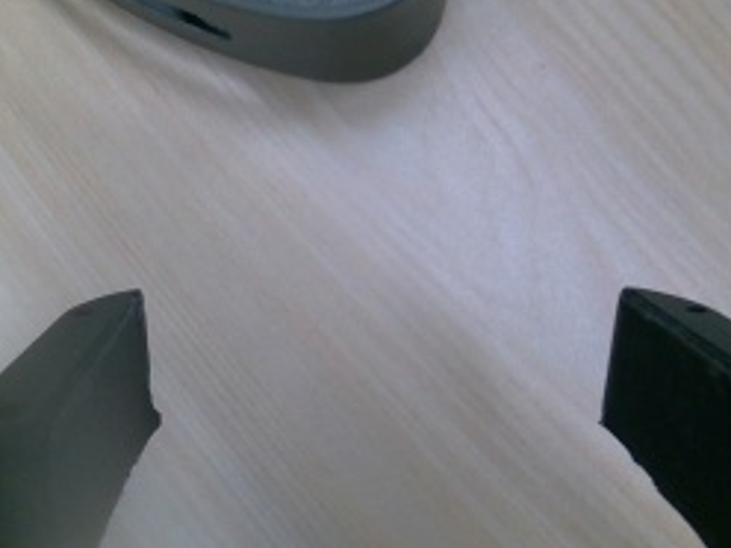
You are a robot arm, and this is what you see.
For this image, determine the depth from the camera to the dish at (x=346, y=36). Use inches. That's 6.3 inches.
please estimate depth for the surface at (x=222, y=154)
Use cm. About 18.3 centimetres from the camera.
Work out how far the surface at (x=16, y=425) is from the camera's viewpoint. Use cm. Roughly 6.1 centimetres.
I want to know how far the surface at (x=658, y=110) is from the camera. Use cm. It's about 17.8 centimetres away.
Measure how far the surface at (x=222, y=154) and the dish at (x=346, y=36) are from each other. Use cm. approx 4.9 centimetres
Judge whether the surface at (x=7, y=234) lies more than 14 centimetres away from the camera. yes
